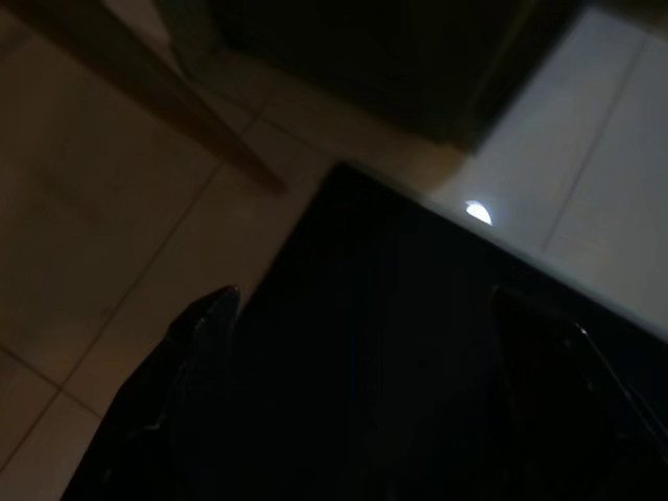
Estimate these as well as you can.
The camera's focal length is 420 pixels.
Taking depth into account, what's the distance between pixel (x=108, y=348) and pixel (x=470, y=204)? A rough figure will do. Approx. 25 in
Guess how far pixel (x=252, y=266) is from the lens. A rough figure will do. Approx. 28 in
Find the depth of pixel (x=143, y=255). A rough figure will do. Approx. 29 in
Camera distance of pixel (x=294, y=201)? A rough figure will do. Approx. 29 in
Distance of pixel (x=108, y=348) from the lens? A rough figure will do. Approx. 27 in
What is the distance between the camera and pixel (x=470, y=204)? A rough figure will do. Approx. 28 in
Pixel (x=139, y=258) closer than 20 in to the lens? No
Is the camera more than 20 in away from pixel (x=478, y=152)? Yes
